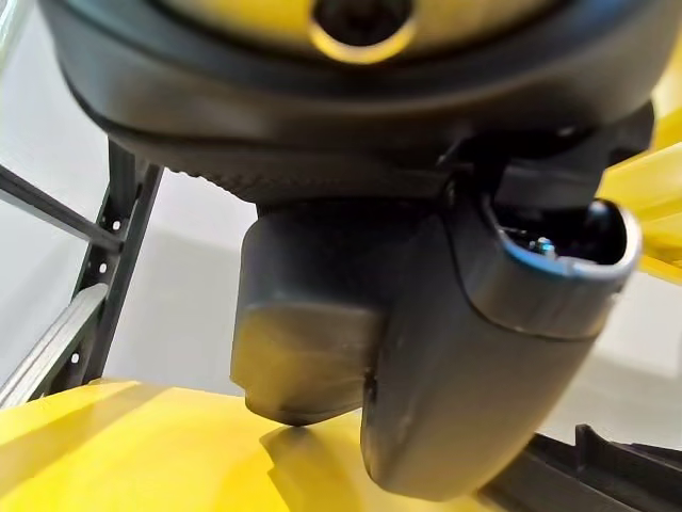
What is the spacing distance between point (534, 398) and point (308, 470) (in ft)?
0.337

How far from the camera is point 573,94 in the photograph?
0.046 metres

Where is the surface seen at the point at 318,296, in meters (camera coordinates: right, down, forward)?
(-0.008, 0.006, 0.076)

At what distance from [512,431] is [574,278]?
0.039 meters

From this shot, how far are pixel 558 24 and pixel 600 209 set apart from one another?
0.035 meters

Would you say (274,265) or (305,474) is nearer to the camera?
(274,265)

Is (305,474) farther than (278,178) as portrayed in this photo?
Yes

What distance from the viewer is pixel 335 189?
7.2 cm

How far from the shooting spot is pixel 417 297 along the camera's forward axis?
0.067 metres

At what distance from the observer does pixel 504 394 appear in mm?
64

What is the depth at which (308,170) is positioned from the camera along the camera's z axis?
0.202 feet

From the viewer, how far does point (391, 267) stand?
7.6 cm

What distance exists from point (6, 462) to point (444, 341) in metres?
0.168

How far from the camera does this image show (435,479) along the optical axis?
84 millimetres

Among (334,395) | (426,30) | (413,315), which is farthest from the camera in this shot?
(334,395)

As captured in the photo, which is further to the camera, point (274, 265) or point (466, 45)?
point (274, 265)

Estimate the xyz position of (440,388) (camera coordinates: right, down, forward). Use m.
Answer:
(0.018, 0.024, 0.065)

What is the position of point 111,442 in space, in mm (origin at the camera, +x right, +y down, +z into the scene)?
(-108, 77, 146)

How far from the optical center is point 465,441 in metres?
0.074

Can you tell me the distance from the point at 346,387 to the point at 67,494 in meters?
0.098

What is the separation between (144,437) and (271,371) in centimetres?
10.0

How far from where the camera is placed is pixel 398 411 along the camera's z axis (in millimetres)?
74

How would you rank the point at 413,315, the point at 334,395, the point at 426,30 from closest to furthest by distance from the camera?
the point at 426,30 < the point at 413,315 < the point at 334,395
